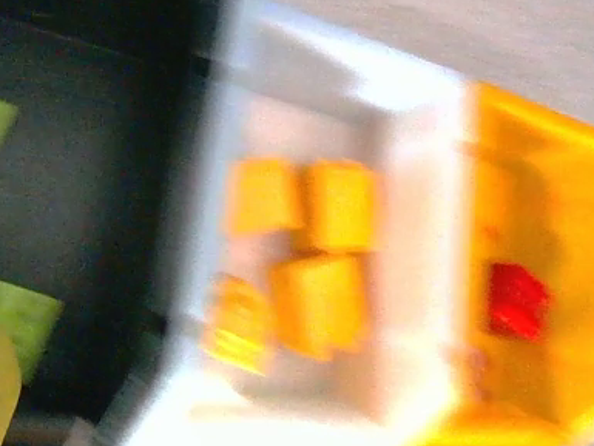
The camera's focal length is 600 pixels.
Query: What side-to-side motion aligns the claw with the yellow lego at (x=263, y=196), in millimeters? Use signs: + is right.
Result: -22
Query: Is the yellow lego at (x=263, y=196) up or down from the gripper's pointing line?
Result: down
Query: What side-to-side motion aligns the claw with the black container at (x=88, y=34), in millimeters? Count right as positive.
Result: -97
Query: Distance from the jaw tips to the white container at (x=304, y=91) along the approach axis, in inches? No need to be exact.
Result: 8
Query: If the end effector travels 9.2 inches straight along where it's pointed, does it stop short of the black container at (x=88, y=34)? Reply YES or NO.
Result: NO.
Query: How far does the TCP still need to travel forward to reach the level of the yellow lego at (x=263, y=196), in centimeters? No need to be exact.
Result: 16
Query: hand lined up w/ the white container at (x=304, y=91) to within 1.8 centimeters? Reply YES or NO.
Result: NO.
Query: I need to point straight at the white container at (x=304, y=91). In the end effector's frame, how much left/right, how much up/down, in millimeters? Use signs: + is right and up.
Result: (-4, -43)
